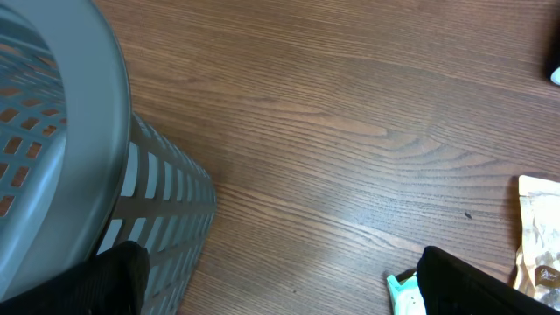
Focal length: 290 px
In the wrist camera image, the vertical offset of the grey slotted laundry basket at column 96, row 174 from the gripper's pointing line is 3.3 cm up.
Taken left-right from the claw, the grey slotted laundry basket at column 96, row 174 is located 5.1 cm to the left.
